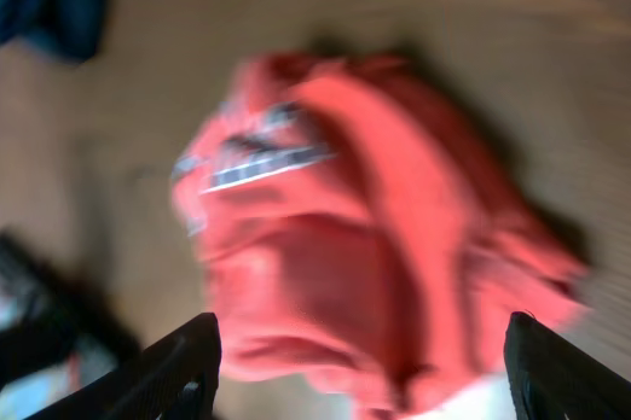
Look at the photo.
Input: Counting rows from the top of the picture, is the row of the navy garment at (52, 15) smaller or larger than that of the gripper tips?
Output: smaller
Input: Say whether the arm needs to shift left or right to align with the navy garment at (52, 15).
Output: left
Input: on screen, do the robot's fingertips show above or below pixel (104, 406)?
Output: above
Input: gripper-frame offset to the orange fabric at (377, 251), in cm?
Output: right: 0.8 cm, down: 3.3 cm and forward: 9.5 cm
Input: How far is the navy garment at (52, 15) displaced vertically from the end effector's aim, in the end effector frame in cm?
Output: up: 7.8 cm
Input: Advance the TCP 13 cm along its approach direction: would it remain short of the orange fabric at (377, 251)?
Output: no
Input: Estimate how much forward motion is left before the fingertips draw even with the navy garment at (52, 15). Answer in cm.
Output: 30.2 cm
